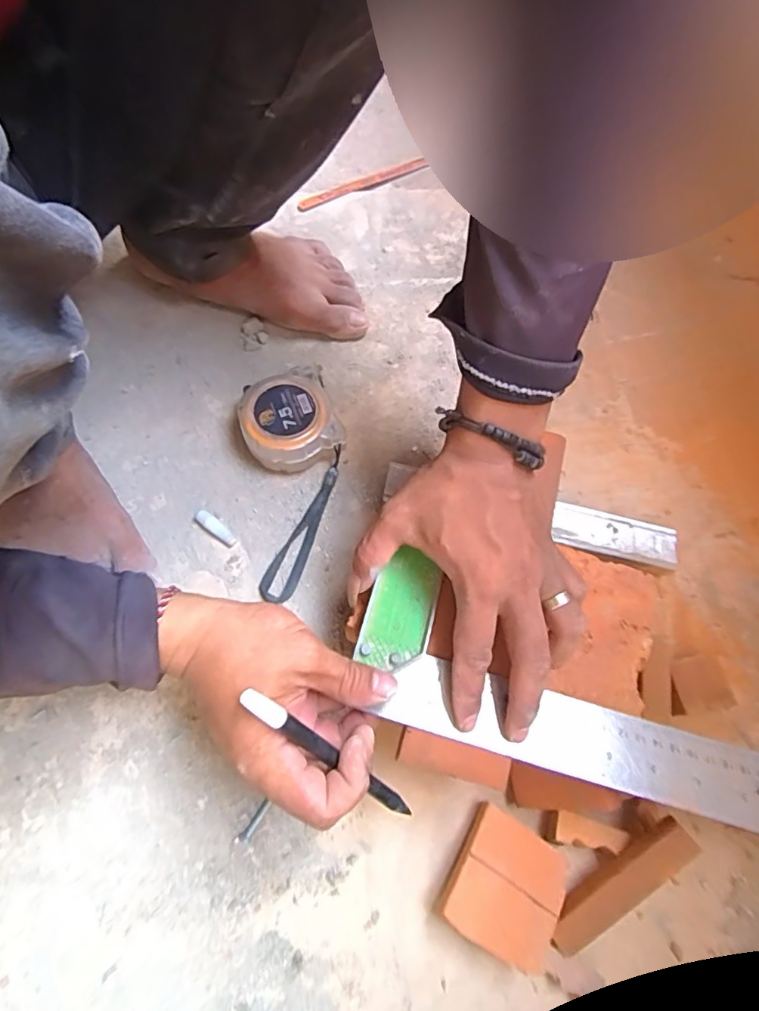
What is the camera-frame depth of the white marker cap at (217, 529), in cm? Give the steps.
Edge pixels: (196, 512), (235, 545)
Actual span parallel to the image plane ≈ 3.8 cm
Span in pixels = √((235 - 196)² + (545 - 512)²) = 51 px
Focal length ≈ 520 px
Distance from the camera = focal length × actual span / span in pixels = 520 × 3.8 / 51 = 38.7 cm
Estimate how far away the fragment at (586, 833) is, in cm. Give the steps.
Edge pixels: (543, 824), (628, 840)
Actual span parallel to the image plane ≈ 5.5 cm
Span in pixels = √((628 - 543)² + (840 - 824)²) = 86 px
Distance from the camera = focal length × actual span / span in pixels = 520 × 5.5 / 86 = 33.3 cm
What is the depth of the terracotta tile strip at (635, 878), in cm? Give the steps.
Edge pixels: (552, 942), (688, 833)
Actual span parallel to the image plane ≈ 10.2 cm
Span in pixels = √((688 - 552)² + (942 - 833)²) = 174 px
Distance from the camera = focal length × actual span / span in pixels = 520 × 10.2 / 174 = 30.5 cm
